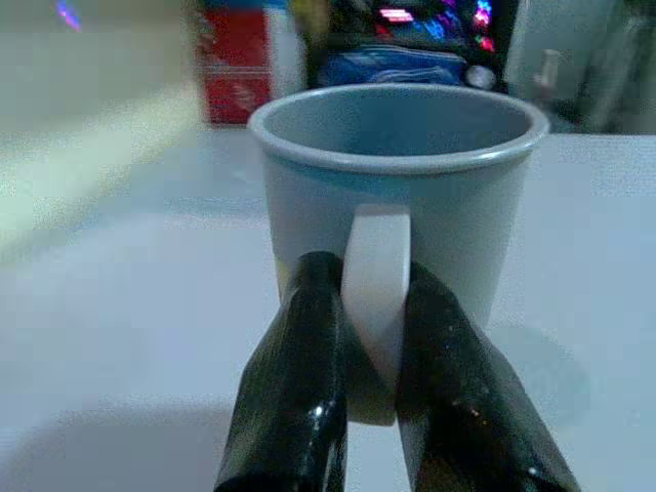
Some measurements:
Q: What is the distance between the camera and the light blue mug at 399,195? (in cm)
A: Roughly 9.0 cm.
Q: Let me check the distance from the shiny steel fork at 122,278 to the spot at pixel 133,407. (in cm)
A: This image doesn't seem to have a shiny steel fork in it.
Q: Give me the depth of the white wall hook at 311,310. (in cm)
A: I can't see the white wall hook here.
